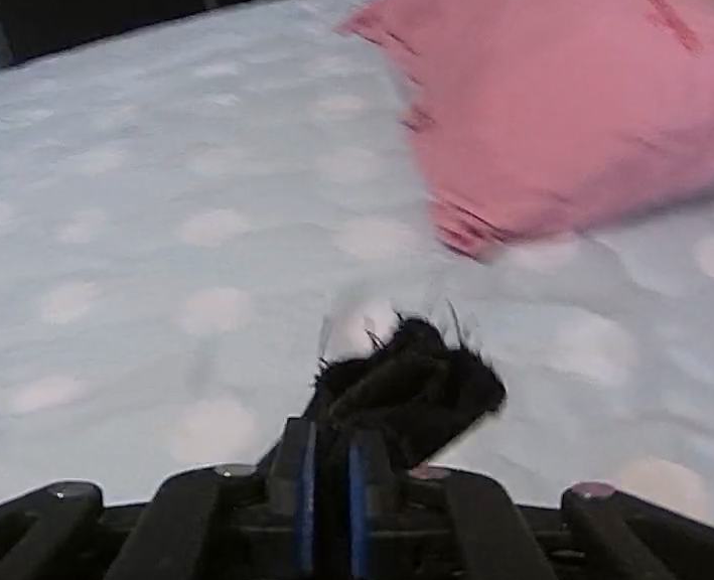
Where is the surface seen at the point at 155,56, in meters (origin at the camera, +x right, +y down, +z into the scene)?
(-0.358, -0.412, 1.265)

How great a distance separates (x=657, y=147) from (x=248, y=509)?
2.151 ft

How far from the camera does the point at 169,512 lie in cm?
8.5

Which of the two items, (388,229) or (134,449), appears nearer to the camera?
(134,449)

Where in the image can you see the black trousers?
[409,378]

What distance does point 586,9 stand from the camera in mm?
726

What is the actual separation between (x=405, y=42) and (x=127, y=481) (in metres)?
0.763

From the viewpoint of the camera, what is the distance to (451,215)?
745 millimetres

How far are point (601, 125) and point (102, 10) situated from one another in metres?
1.982

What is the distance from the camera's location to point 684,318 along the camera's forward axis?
60.5 cm

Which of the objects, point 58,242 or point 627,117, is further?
point 58,242

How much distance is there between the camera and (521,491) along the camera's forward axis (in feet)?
1.694

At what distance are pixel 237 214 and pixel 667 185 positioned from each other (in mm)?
464

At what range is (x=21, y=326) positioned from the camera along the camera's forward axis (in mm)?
757

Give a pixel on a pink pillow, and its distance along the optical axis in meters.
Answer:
(600,70), 0.685 meters

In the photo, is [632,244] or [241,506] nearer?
[241,506]

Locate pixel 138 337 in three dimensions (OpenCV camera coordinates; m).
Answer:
(-0.212, 0.048, 0.714)

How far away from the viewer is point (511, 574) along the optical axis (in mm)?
71

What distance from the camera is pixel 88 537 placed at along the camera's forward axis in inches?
3.24
